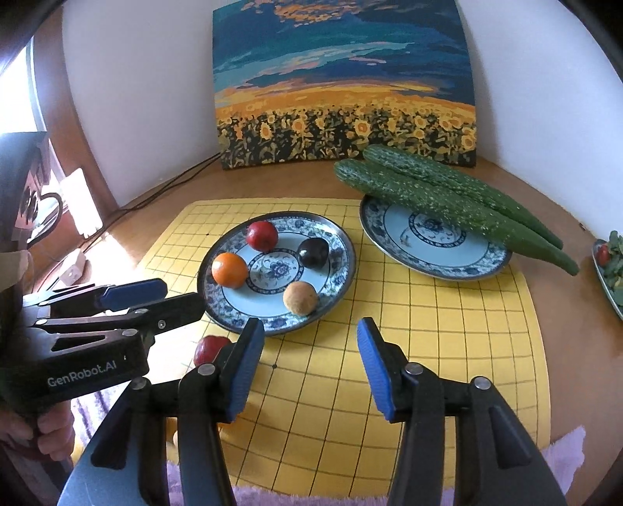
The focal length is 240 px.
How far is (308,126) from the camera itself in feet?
1.22

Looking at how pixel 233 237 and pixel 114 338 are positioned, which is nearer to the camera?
pixel 114 338

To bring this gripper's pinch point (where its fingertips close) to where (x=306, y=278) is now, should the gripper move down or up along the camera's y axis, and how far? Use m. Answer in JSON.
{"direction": "up", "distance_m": 0.021}

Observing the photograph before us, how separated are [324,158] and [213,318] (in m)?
0.33

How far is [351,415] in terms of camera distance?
0.13 meters

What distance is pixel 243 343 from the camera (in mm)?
89

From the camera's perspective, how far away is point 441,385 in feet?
0.21

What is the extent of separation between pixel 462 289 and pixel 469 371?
0.08 m

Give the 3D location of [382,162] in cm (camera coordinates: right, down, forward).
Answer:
(8.8, -12.3, 27.2)

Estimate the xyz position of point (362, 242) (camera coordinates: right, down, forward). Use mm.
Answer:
(50, -19, 238)

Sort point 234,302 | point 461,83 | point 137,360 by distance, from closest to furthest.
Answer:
point 137,360 → point 234,302 → point 461,83

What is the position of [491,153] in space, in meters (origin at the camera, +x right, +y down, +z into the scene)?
(0.371, -0.222, 0.354)

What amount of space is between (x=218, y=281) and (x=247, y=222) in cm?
8.7

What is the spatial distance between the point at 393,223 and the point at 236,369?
21.8 centimetres

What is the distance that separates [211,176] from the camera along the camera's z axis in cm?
42.6

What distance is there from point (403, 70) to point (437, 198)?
0.28 m

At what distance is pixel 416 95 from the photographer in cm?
30.8

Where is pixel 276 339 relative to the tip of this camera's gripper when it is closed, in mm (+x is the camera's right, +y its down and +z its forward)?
(-29, 24, 47)

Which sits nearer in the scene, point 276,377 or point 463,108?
point 276,377

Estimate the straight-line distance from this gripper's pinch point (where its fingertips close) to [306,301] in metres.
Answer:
0.04

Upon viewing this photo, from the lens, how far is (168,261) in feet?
0.85

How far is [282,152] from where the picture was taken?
0.40 meters

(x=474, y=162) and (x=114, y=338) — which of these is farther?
(x=474, y=162)

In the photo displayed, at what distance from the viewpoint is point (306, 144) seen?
38.7 centimetres

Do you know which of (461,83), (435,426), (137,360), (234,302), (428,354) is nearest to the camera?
(435,426)

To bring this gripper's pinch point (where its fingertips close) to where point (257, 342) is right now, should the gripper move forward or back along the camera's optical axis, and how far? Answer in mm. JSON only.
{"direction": "back", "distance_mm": 32}

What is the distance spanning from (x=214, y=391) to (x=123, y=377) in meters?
0.04
